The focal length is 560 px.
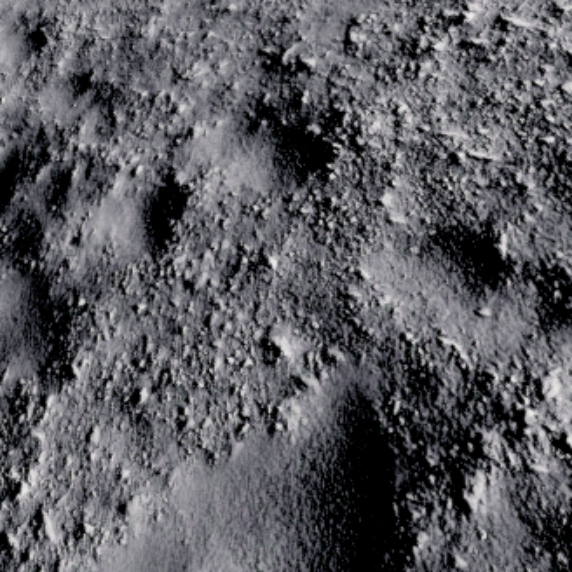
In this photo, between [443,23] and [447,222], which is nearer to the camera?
[447,222]

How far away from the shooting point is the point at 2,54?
239 inches

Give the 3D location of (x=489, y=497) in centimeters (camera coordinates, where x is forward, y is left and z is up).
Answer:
(241, -79, -86)

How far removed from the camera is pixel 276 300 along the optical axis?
10.6ft

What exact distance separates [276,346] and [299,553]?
104 centimetres

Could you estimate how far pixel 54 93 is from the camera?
5341 mm

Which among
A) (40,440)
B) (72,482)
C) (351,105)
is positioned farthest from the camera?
(351,105)

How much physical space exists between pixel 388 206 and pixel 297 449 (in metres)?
1.48

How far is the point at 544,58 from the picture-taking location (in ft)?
12.0

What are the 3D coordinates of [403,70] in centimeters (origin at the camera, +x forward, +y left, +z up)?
(393, -72, 140)

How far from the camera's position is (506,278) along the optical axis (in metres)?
2.93

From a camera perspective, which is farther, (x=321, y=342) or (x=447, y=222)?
(x=447, y=222)

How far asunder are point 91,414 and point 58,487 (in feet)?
1.47

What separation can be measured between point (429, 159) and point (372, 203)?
410 millimetres

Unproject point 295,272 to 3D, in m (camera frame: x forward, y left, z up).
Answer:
(3.29, -0.03, 0.07)

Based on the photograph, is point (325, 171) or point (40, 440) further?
point (325, 171)

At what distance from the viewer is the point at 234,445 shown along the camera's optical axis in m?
2.81

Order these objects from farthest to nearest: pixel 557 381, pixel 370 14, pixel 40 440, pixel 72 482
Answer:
pixel 370 14 → pixel 40 440 → pixel 72 482 → pixel 557 381

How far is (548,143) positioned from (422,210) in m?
0.71

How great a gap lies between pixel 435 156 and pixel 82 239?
8.05 feet

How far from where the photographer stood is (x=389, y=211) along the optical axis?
131 inches

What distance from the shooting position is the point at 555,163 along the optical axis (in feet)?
10.6

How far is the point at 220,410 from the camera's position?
116 inches
